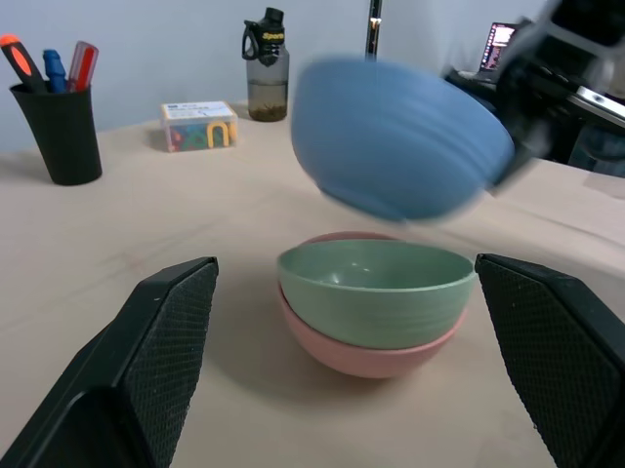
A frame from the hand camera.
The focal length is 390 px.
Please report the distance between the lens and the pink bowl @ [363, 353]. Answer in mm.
218 millimetres.
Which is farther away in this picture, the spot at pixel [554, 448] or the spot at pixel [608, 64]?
I'd go with the spot at pixel [608, 64].
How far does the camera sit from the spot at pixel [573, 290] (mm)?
The camera is 72 millimetres from the spot at pixel [573, 290].
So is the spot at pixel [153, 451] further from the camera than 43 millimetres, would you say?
Yes.
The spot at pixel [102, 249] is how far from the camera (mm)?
Estimated at 389 millimetres.
